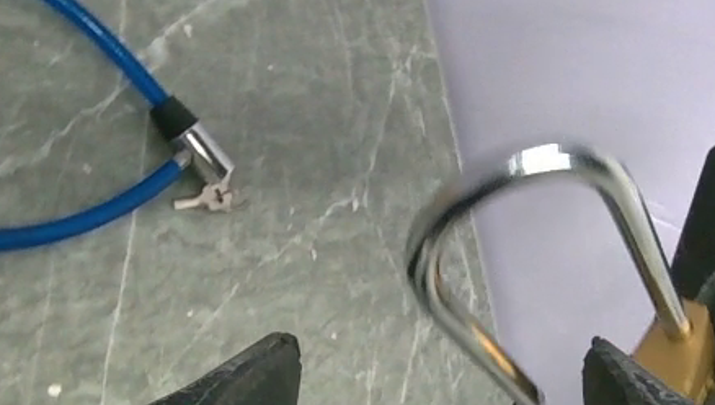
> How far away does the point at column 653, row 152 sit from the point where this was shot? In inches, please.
27.9
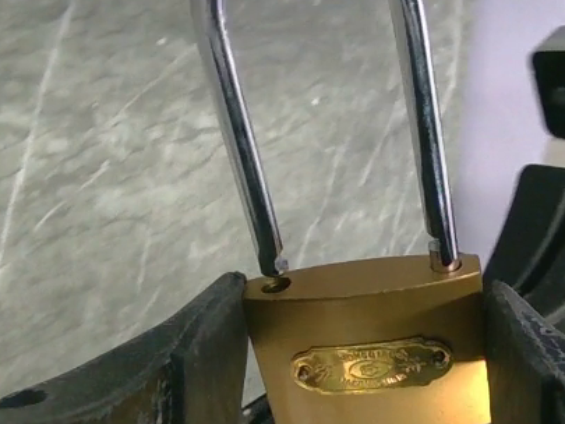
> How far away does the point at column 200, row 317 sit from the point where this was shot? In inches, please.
4.6
